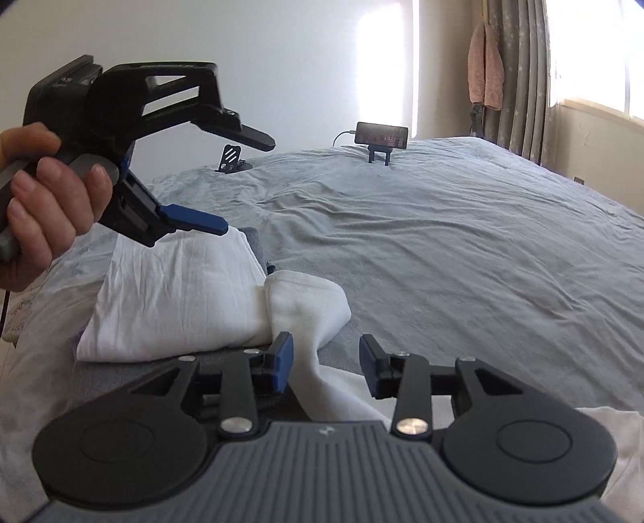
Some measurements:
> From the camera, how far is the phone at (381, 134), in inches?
33.1 inches
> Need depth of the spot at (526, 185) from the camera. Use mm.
739 millimeters
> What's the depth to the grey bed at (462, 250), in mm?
389 millimeters
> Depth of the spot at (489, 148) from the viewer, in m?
1.153 meters
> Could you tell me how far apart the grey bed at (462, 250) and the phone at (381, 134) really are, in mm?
590 millimeters
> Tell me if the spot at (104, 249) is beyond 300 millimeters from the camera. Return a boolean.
true
